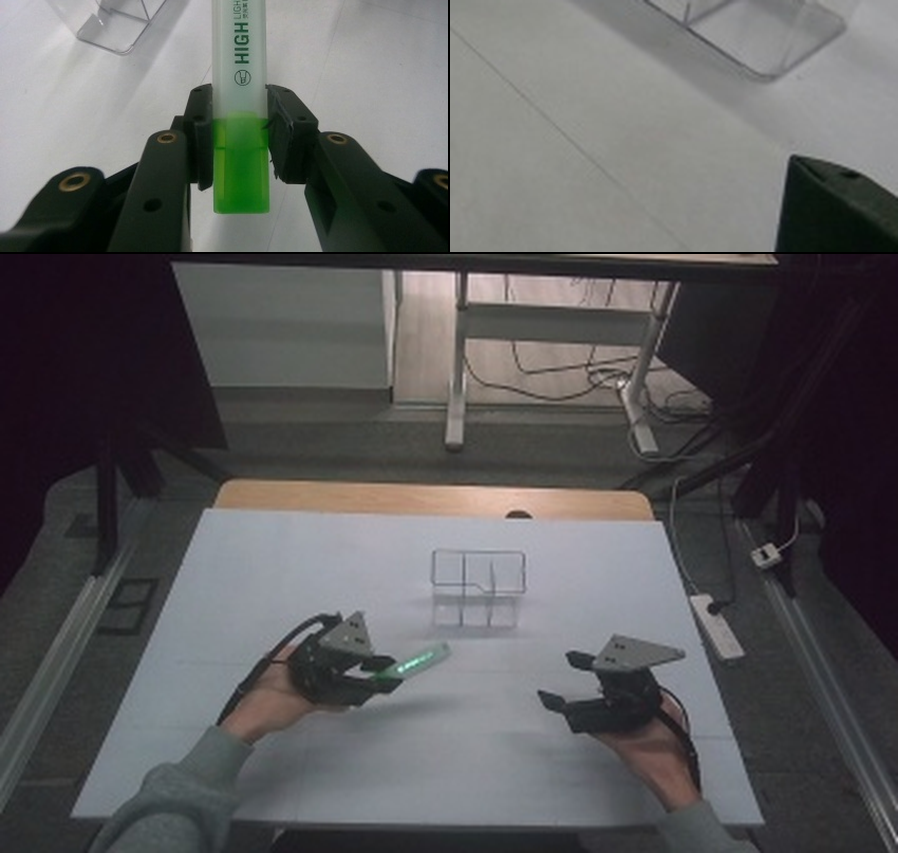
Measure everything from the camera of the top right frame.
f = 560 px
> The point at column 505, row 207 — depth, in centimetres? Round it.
~17cm.
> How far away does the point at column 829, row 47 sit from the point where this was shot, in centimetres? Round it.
~25cm.
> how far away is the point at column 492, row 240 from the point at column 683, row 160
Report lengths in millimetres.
~70mm.
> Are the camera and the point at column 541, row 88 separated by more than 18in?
No.
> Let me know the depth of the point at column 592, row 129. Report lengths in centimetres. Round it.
~20cm.
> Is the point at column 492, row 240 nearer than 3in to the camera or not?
No.
